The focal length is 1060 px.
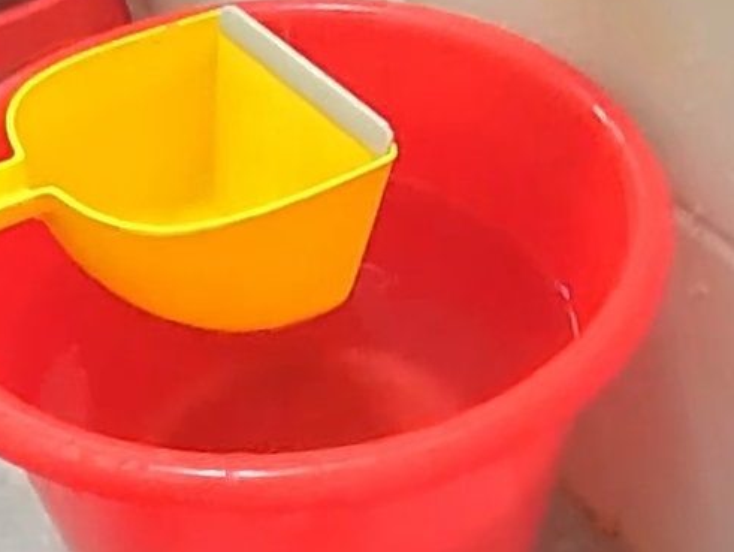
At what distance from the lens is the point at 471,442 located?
1.323ft

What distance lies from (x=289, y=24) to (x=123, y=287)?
0.644 feet

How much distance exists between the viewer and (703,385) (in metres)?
0.63

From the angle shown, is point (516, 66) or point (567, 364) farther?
point (516, 66)

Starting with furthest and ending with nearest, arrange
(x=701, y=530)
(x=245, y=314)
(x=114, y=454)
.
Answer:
(x=701, y=530) > (x=245, y=314) > (x=114, y=454)

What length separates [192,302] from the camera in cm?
57.4

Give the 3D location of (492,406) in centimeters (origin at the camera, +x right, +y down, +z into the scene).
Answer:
(4.9, 5.0, 41.1)

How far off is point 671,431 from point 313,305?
24.6 cm

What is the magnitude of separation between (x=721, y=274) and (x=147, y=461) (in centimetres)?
33.1

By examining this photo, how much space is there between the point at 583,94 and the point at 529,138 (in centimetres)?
5.0

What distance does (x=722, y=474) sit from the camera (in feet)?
2.12

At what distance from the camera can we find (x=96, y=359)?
2.245 ft

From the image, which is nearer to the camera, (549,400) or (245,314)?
(549,400)

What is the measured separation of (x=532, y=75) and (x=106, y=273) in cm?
26.1

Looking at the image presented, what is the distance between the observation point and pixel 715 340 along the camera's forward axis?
0.60 meters

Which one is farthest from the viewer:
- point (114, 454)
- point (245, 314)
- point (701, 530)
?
point (701, 530)

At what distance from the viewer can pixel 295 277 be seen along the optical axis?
0.58 metres

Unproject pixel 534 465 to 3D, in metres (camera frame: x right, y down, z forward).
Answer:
(0.080, 0.091, 0.508)

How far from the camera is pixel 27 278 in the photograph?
657 mm

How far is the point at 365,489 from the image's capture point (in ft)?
1.28

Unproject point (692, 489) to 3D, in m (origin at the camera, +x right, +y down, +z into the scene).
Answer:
(0.206, 0.136, 0.672)

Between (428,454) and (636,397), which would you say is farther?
(636,397)

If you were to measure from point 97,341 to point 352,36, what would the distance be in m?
0.25
